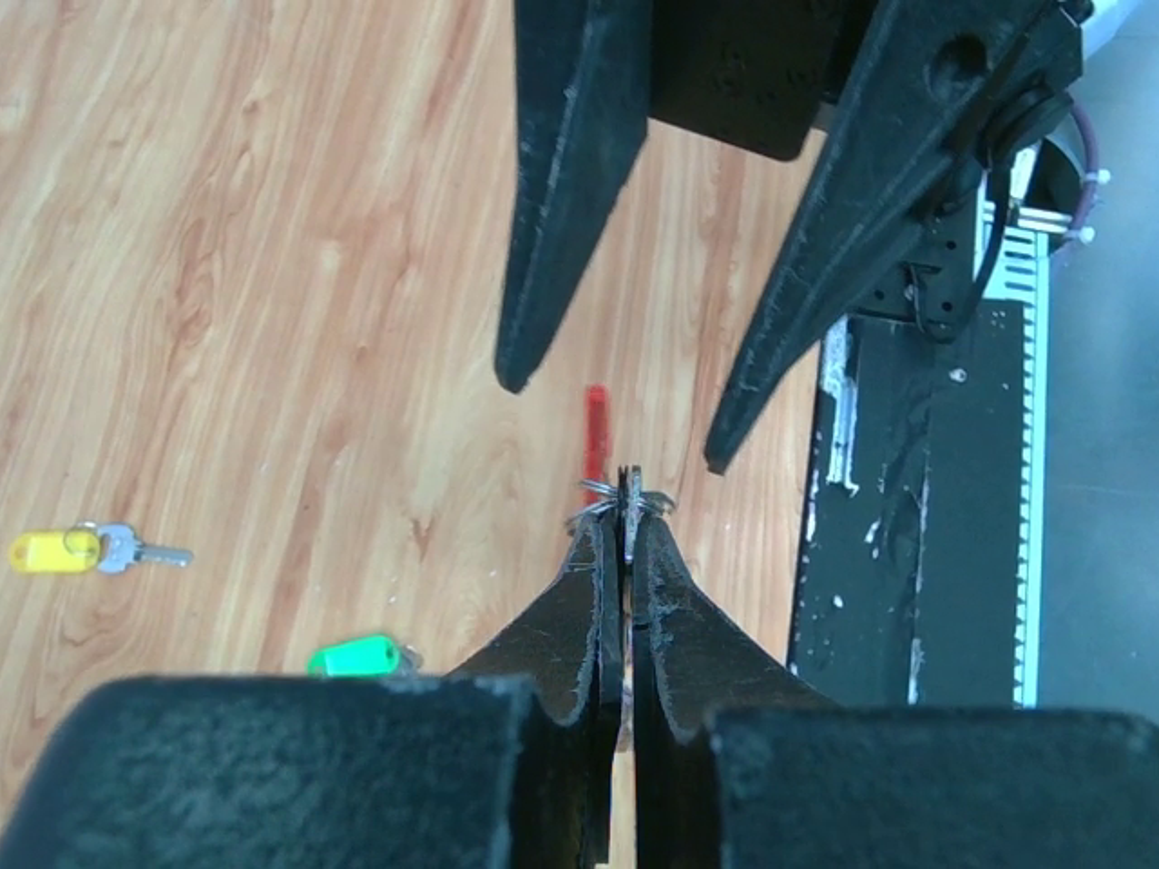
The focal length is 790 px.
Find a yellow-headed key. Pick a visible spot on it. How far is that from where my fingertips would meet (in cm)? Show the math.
Where the fingertips would meet: pixel (625, 534), depth: about 14.9 cm
Yellow-headed key: pixel (46, 551), depth: about 41.1 cm
Ahead = object depth - fingertip depth = 41.1 - 14.9 = 26.2 cm
Right of the fingertips: about -31.0 cm
Down from the fingertips: about 4.1 cm
Distance = sqrt(ahead^2 + right^2 + down^2) = sqrt(26.2^2 + (-31.0)^2 + 4.1^2) = 40.8 cm
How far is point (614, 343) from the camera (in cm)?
45.4
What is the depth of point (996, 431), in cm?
44.3
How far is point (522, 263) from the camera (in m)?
0.148
